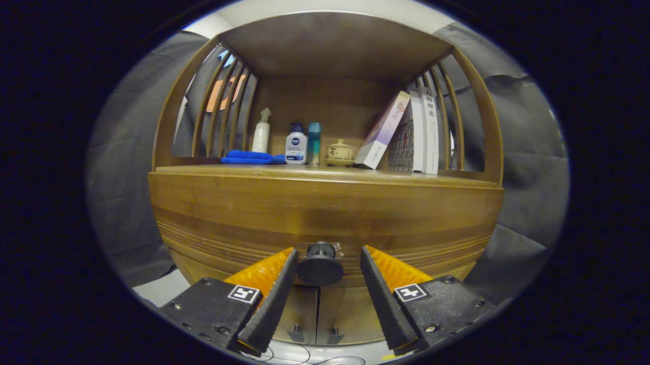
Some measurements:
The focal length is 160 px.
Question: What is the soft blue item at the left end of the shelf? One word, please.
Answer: Cloth

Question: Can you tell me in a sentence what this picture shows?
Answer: A two-fingered gripper with black and orange jaws is in front of a wooden cabinet whose shelf holds bottles, a blue cloth, a small lidded pot and some books.

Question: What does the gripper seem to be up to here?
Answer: It seems to be reaching for the dark round knob on the front of the cabinet.

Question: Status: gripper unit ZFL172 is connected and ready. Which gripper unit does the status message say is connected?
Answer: The connected gripper unit is ZFL172.

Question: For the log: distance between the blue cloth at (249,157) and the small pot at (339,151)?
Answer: about 23 cm

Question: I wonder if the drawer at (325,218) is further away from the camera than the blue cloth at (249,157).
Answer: no

